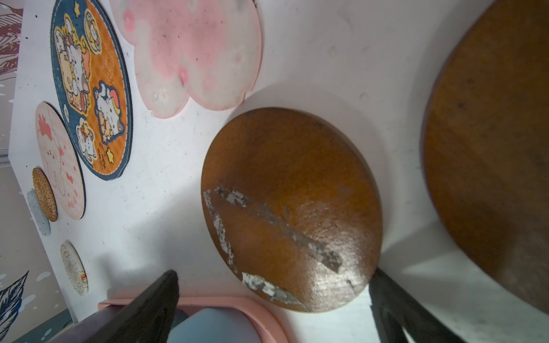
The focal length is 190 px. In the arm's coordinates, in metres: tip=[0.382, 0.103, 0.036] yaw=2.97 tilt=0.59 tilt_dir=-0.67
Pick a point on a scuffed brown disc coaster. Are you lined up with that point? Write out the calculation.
Scuffed brown disc coaster: pixel (285, 166)
Spot straight below the gripper: (287, 262)
Offset right in the picture ≈ -0.001 m
Offset up in the picture ≈ 0.052 m
Picture right, in the arm's axes = (cos(yaw), sin(yaw)) = (cos(2.97), sin(2.97)) = (-0.985, 0.171)
Picture up, in the arm's axes = (-sin(yaw), cos(yaw)) = (-0.171, -0.985)
Move = offset right × picture right + offset up × picture up = -0.001 × (-0.985, 0.171) + 0.052 × (-0.171, -0.985) = (-0.008, -0.051) m
Target = tip + move = (0.382, 0.103) + (-0.008, -0.051) = (0.374, 0.052) m
Length of the move = √((-0.008)² + (-0.051)²) = 0.052 m
Lined up (within 0.02 m)? 0.052 ≥ 0.02, so no
